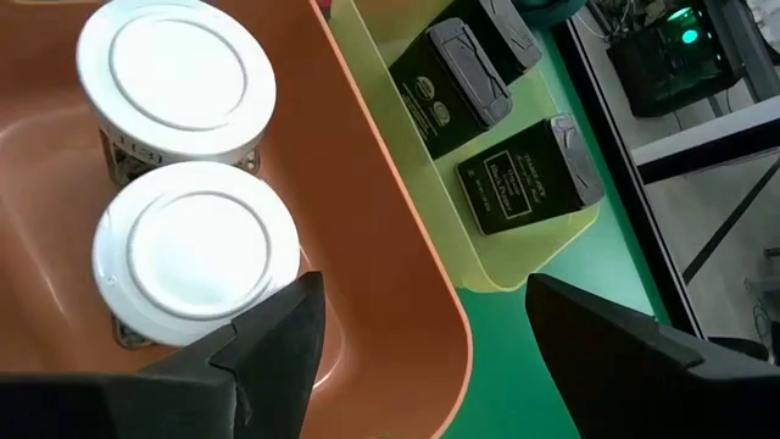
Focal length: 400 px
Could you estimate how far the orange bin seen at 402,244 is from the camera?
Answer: approx. 17.4cm
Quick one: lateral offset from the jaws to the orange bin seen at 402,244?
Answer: left 0.8cm
